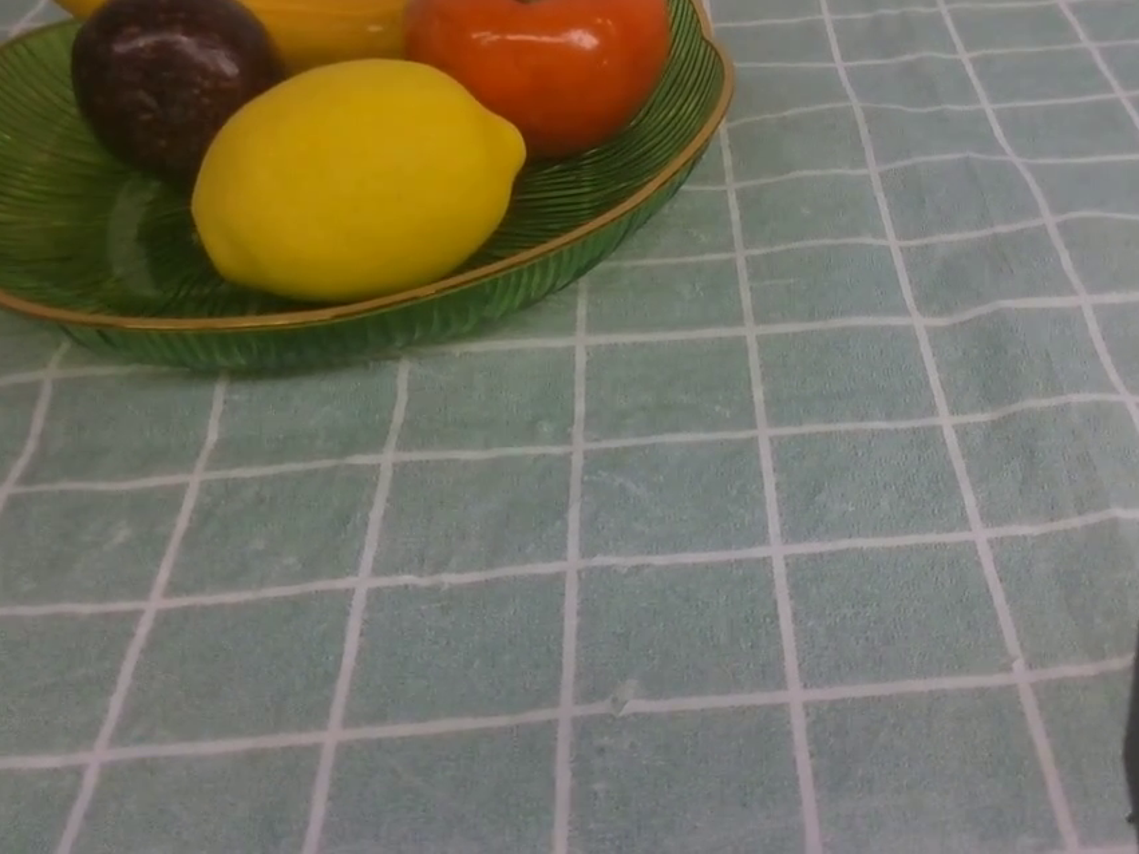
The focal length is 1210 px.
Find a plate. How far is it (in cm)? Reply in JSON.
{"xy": [39, 226], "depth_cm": 37.4}
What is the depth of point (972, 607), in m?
0.269
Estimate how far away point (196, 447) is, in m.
0.315
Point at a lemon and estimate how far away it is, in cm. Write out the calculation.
Position in the image: (360, 162)
Edge pixels: (194, 220), (520, 139)
Size in pixels = sqrt((520 - 194)^2 + (220 - 139)^2) = 336 px
True size: about 8.7 cm
Distance from the camera = focal length * true size / size in pixels = 1210 * 8.7 / 336 = 31.3 cm
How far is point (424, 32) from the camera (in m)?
0.374
